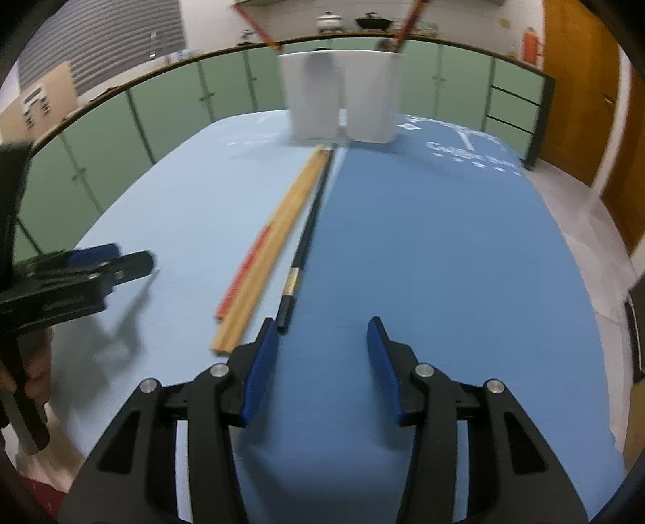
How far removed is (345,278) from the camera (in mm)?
151

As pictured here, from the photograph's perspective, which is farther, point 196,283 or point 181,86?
point 181,86

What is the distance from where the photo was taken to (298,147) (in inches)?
11.27

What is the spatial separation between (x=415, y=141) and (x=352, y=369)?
0.296m

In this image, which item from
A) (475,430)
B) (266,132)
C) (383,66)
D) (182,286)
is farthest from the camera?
(266,132)

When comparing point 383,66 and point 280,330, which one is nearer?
point 280,330

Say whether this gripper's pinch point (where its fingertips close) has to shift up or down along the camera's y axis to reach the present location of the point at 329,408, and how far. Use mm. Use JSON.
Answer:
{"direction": "down", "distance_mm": 31}

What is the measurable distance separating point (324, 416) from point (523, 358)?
0.119 metres

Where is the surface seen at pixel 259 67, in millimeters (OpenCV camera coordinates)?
(-509, -1560, 1456)

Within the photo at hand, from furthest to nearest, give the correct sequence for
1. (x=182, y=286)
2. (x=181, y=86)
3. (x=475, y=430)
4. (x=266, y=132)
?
(x=181, y=86), (x=266, y=132), (x=182, y=286), (x=475, y=430)

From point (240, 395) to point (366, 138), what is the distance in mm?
306

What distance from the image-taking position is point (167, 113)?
1.043 meters

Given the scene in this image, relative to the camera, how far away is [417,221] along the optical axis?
0.181 metres

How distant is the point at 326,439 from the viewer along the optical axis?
9.2 cm

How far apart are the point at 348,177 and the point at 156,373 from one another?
225 mm

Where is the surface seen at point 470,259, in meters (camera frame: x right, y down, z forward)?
(0.104, -0.003, 0.153)

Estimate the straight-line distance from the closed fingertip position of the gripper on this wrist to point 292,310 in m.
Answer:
0.023

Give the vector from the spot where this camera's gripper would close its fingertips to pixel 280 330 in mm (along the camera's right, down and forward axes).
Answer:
(-24, 0, 0)

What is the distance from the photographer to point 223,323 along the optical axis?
12.9 cm

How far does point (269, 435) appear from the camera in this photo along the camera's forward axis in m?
0.093

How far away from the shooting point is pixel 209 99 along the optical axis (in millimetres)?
1235

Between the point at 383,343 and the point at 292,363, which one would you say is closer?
the point at 383,343

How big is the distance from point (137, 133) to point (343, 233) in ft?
4.921

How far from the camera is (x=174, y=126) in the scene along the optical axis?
113.4cm

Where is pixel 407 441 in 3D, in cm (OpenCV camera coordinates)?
(3.9, 8.1, 8.7)

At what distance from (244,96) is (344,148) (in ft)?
5.774

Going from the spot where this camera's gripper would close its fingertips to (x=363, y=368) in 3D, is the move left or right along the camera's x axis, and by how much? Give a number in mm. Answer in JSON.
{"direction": "right", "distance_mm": 19}
